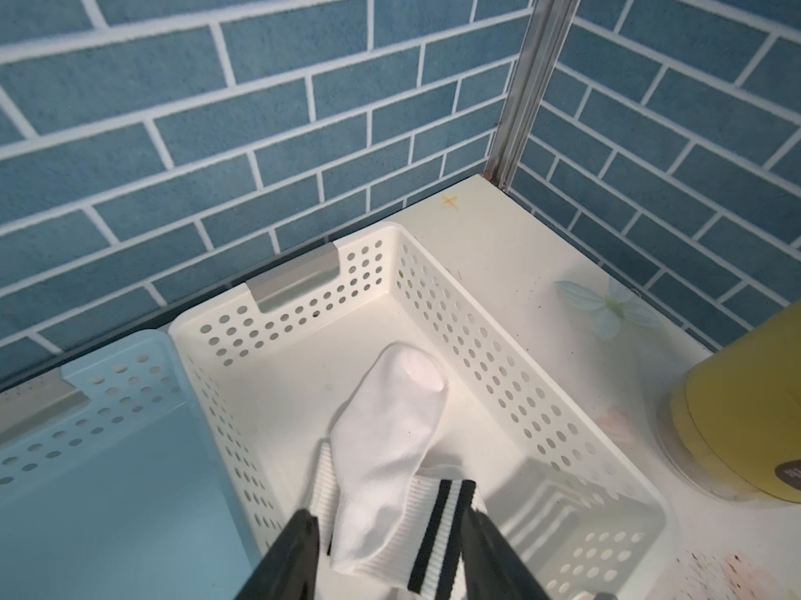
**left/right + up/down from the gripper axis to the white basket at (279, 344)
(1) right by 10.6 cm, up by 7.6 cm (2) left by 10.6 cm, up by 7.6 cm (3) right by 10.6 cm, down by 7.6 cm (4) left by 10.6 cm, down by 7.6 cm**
(4) left by 10.6 cm, down by 7.6 cm

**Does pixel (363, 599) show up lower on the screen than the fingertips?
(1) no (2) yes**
(2) yes

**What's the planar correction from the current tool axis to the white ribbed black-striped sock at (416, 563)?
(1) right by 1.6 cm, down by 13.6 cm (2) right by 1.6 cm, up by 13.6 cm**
(1) right by 1.6 cm, down by 13.6 cm

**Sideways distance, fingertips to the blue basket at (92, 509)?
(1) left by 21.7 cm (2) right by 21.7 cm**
(1) left by 21.7 cm

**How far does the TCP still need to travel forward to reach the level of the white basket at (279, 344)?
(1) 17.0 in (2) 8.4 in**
(2) 8.4 in

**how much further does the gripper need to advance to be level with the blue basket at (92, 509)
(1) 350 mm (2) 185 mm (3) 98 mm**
(3) 98 mm

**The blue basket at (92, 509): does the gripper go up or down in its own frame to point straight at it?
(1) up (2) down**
(2) down

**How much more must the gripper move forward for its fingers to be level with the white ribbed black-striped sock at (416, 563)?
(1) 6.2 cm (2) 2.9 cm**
(1) 6.2 cm

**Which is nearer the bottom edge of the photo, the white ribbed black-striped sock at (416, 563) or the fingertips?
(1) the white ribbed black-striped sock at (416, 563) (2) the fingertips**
(1) the white ribbed black-striped sock at (416, 563)

